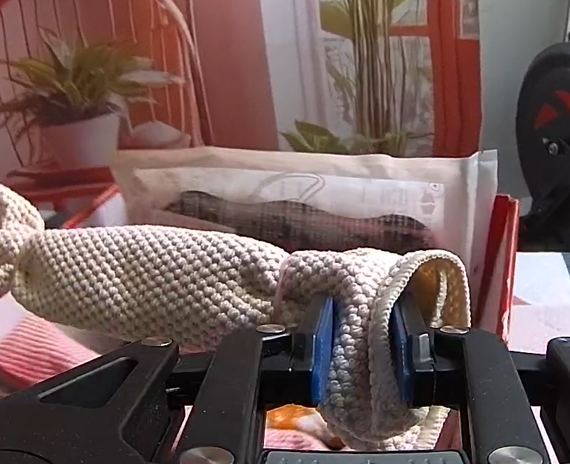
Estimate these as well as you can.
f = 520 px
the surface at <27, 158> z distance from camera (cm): 83.8
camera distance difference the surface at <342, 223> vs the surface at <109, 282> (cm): 15.3
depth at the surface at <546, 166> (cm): 111.0
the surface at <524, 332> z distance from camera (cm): 38.3
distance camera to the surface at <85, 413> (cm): 7.0
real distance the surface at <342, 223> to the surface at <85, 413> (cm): 27.5
